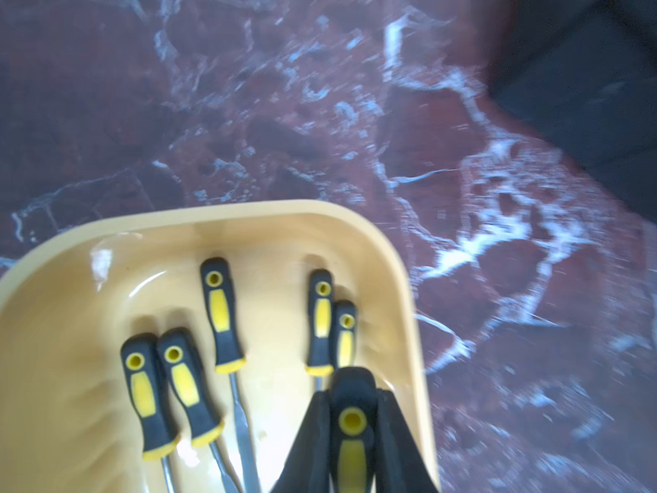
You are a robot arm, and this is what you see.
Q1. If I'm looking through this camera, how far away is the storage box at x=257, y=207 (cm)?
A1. 12.0 cm

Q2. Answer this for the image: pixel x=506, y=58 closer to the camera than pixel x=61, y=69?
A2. no

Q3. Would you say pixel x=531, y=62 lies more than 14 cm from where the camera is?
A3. yes

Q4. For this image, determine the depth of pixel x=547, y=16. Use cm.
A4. 17.7 cm

